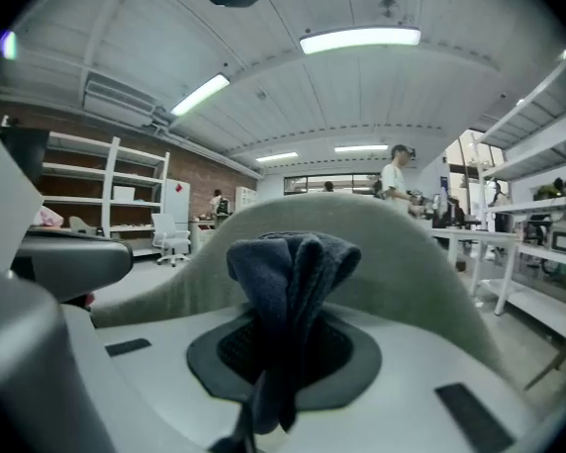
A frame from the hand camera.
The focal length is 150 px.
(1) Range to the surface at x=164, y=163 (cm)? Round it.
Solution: approximately 226 cm
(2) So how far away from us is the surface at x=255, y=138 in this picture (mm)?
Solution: approximately 3537 mm
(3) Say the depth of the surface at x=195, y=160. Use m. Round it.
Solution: approximately 3.45 m
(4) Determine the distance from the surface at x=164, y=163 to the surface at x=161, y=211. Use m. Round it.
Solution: approximately 0.90 m
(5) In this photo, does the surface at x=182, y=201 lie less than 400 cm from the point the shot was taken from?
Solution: yes
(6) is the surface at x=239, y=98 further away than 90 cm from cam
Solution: yes
